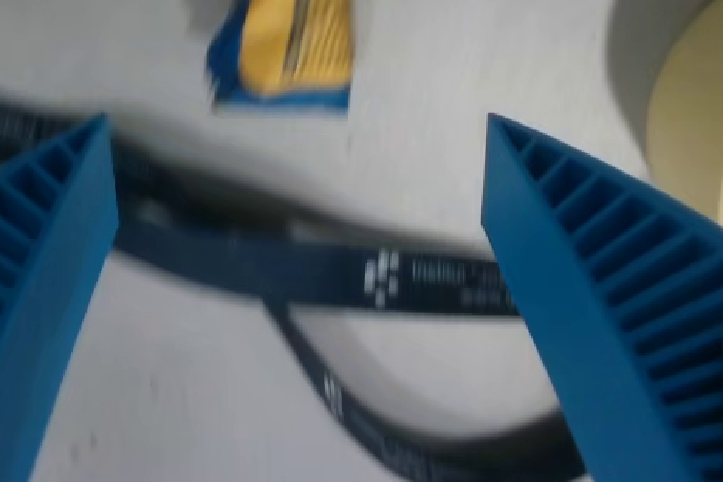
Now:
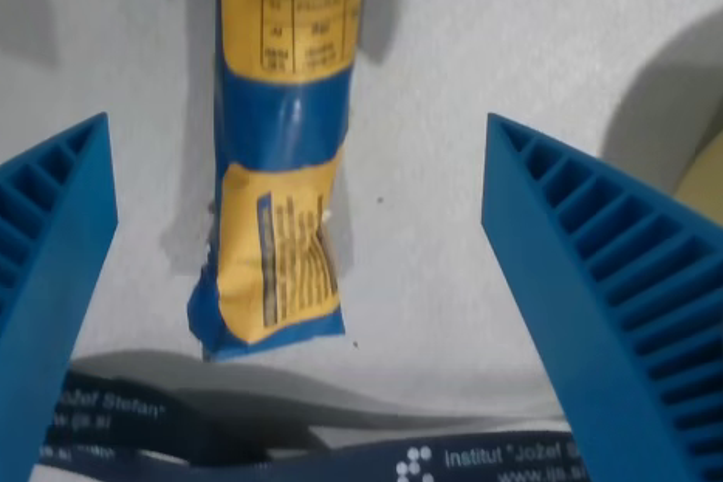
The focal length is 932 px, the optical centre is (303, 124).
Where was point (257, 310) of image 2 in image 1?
[279, 55]
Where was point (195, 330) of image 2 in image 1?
[212, 72]
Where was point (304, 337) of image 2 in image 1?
[310, 109]
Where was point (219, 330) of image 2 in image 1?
[235, 77]
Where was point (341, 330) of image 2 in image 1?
[345, 112]
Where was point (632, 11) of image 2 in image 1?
out of view
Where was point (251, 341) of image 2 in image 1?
[264, 94]
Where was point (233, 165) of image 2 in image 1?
out of view
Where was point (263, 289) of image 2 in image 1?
[290, 33]
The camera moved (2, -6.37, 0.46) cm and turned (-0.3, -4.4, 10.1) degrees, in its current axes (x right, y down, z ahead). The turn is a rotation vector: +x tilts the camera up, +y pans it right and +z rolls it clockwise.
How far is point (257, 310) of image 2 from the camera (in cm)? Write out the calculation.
In image 1: (279, 55)
Lens distortion: small
Without the rotation = (279, 55) rotated by (0.3, 4.4, -10.1) degrees = (338, 49)
Parallax in y = 49 - 310 = -261 px
Pixels from centre = 49 - 124 = -75 px
Depth = (focal length · move down - pixels from centre · move ahead) / parallax = (932 · (-6.37) - (-75) · 0.46) / (-261) = (-5936.84 - (-34.5)) / (-261) = -5902.34 / (-261) = 22.6 cm
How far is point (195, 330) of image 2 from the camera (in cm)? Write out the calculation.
In image 1: (212, 72)
Lens distortion: small
Without the rotation = (212, 72) rotated by (0.3, 4.4, -10.1) degrees = (275, 78)
Parallax in y = 78 - 330 = -252 px
Pixels from centre = 78 - 124 = -46 px
Depth = (focal length · move down - pixels from centre · move ahead) / parallax = (932 · (-6.37) - (-46) · 0.46) / (-252) = (-5936.84 - (-21.16)) / (-252) = -5915.68 / (-252) = 23.5 cm
